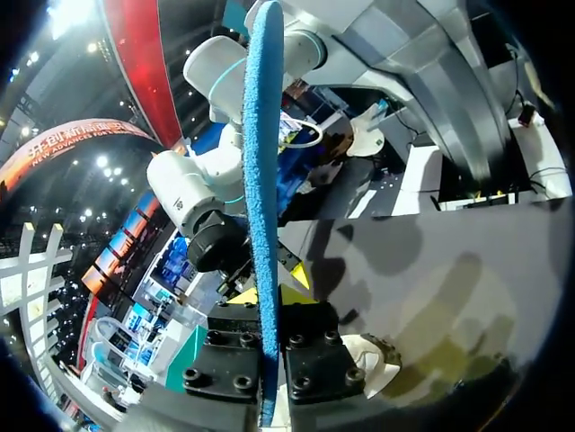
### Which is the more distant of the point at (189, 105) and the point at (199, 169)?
The point at (189, 105) is further away.

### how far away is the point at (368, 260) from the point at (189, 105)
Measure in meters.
About 6.87 metres apart.

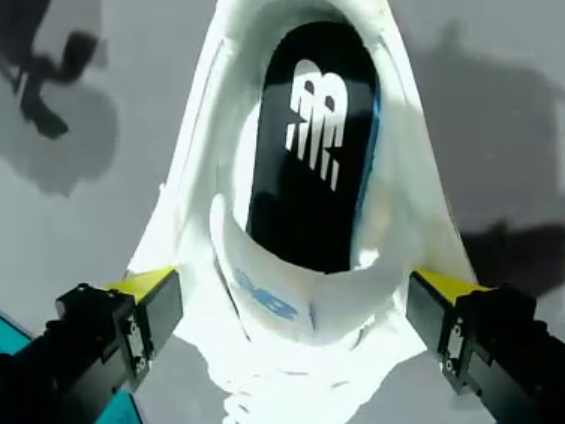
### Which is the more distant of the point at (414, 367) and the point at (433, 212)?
The point at (414, 367) is further away.

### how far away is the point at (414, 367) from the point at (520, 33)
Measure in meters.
About 0.27 metres apart.

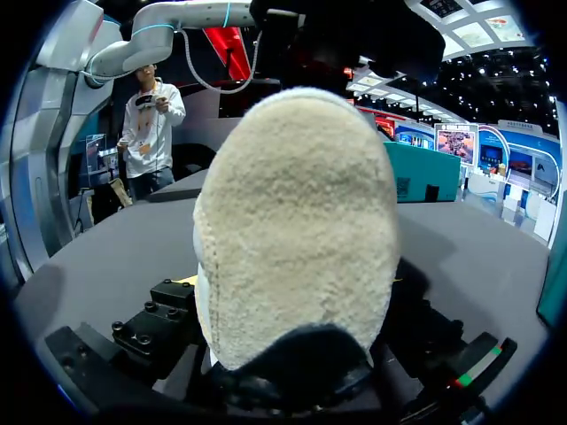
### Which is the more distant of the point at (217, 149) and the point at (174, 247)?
The point at (217, 149) is further away.

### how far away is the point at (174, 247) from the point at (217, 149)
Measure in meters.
About 2.52 metres apart.

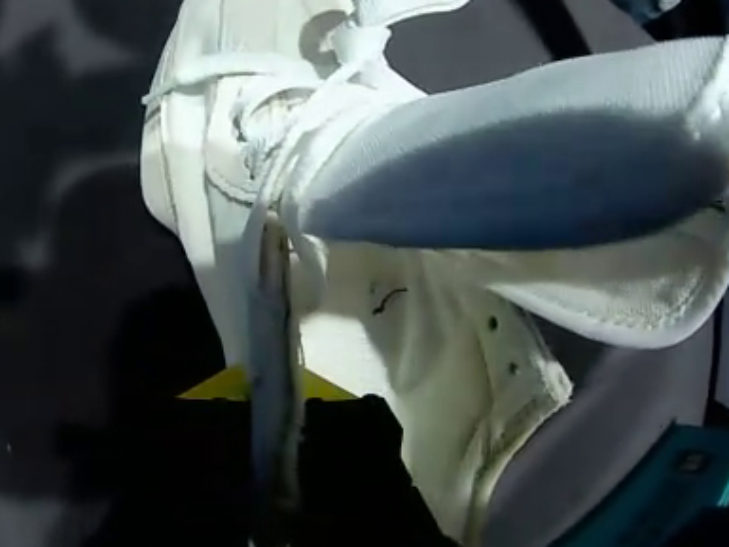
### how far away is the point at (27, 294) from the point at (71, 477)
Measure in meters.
About 0.09 metres apart.

